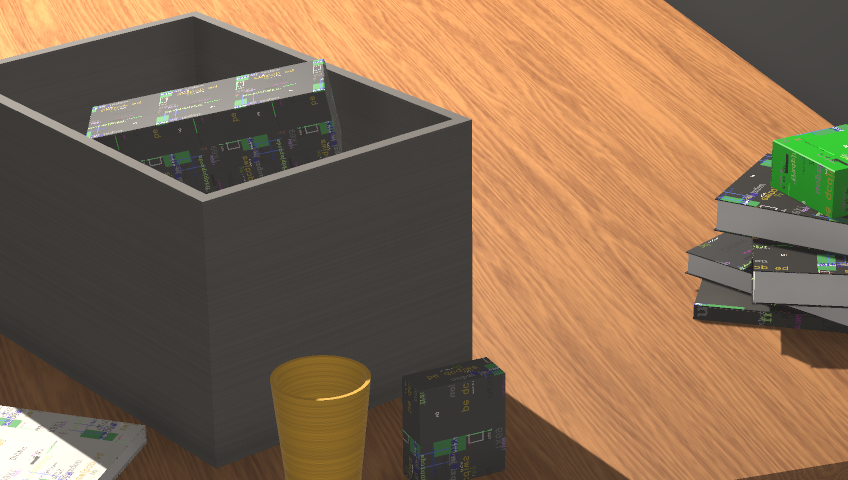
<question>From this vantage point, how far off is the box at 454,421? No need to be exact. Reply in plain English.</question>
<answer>The depth of the box at 454,421 is 173cm.</answer>
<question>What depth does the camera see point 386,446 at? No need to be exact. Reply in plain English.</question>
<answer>Relative to the camera, point 386,446 sits at a depth of 180cm.</answer>
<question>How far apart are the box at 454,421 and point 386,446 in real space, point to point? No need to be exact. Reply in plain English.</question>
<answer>Measured in 3D, the distance from the box at 454,421 to point 386,446 is 10cm.</answer>
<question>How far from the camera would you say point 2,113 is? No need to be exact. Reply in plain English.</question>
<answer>The image puts point 2,113 at a depth of 189cm.</answer>
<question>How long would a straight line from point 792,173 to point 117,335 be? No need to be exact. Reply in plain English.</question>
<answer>From point 792,173 to point 117,335 it is 60cm.</answer>
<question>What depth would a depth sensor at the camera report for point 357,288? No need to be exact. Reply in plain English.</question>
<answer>Seen from the camera, point 357,288 lies at a depth of 181cm.</answer>
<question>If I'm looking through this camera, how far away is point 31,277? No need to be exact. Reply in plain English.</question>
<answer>Point 31,277 has a depth from the camera of 193cm.</answer>
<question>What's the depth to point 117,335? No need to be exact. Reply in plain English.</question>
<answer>Point 117,335 sits 184cm from the camera.</answer>
